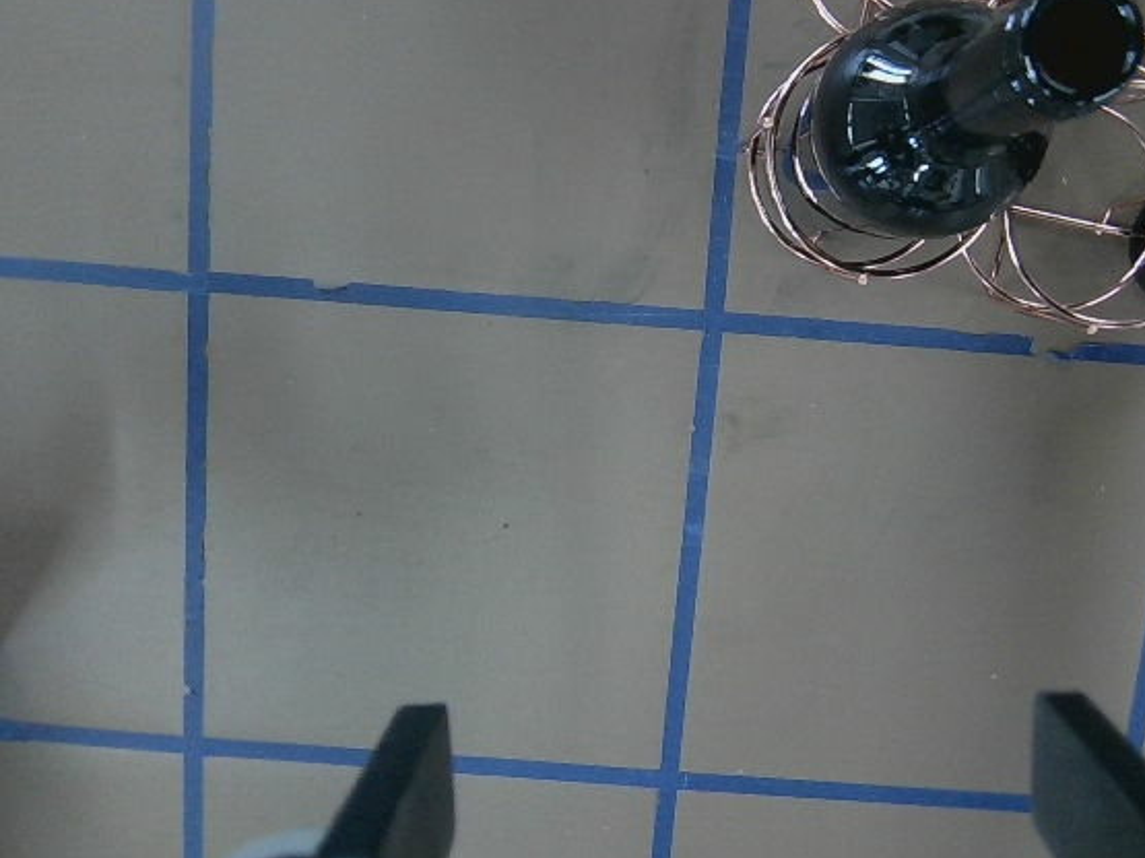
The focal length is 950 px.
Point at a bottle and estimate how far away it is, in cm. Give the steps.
Location: (937, 100)
Opposite edges: (963, 3), (998, 206)
Apparent span = √((998 - 963)² + (206 - 3)²) = 206 px
Real span ≈ 6.0 cm
Depth = focal length × real span / apparent span = 950 × 6.0 / 206 = 27.7 cm
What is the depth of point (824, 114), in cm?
29.2
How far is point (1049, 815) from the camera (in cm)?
14.0
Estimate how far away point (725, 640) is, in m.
0.481
